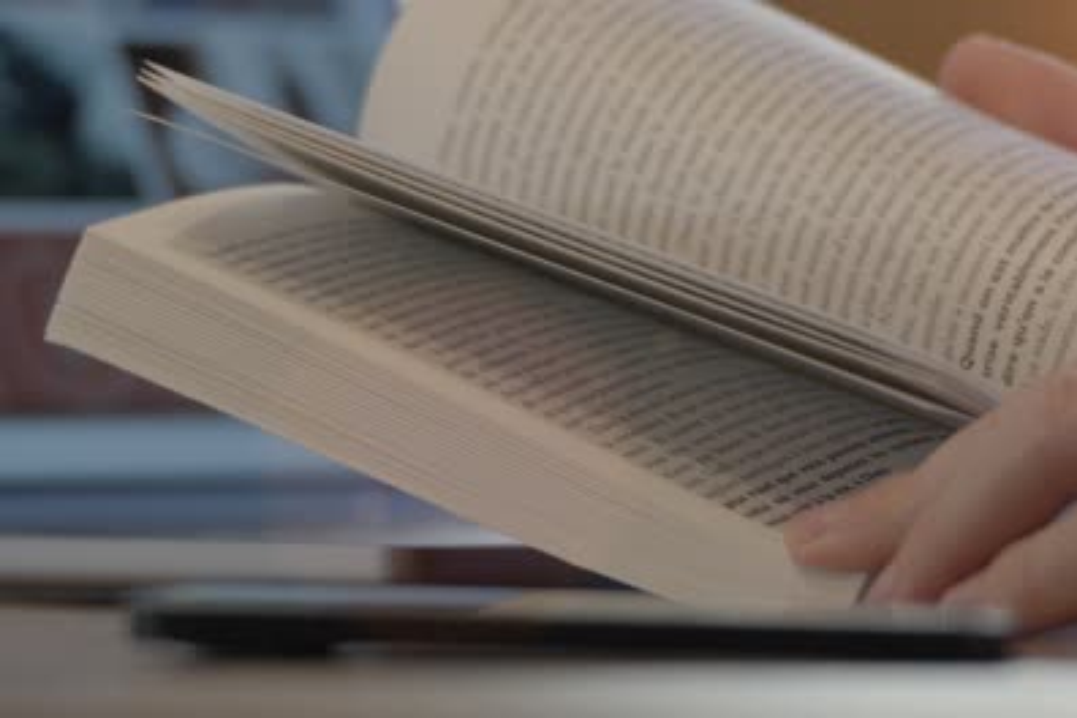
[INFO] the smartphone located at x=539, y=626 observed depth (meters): 0.52
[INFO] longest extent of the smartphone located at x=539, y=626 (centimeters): 14
